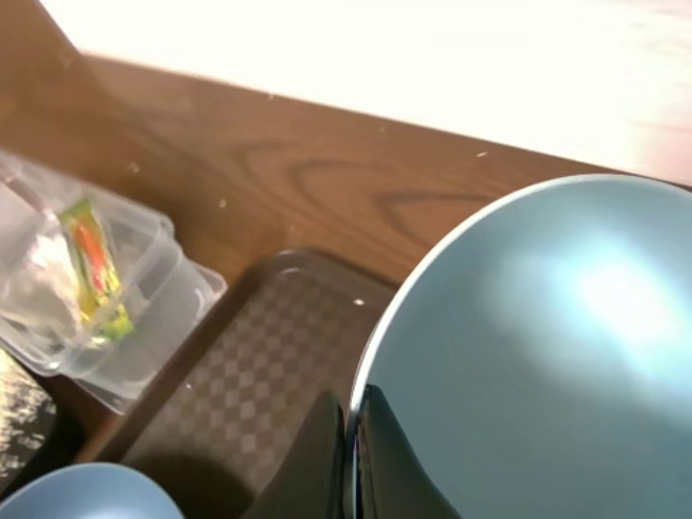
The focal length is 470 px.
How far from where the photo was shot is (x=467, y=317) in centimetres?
12.6

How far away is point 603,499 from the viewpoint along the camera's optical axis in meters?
0.13

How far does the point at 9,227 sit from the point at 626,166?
0.62m

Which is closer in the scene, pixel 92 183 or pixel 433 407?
pixel 433 407

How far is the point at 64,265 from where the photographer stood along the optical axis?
44.3 centimetres

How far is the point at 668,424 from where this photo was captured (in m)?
0.13

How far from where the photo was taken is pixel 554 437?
133 millimetres

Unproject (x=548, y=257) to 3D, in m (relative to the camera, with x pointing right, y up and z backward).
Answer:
(0.056, 0.001, -0.130)

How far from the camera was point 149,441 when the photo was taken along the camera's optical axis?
1.186 feet

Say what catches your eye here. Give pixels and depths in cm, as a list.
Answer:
- bowl [575, 348]: 13.6 cm

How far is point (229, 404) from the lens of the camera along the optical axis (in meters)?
0.36

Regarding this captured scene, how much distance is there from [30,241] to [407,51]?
45.0 centimetres

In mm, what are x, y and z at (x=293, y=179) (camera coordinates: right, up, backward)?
(-56, 84, -492)

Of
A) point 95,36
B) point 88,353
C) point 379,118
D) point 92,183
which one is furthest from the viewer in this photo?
point 95,36

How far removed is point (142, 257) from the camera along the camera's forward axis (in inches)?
12.87

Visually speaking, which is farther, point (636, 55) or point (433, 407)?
point (636, 55)

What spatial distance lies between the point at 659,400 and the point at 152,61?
2.585 ft

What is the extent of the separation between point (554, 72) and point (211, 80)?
47.2 centimetres
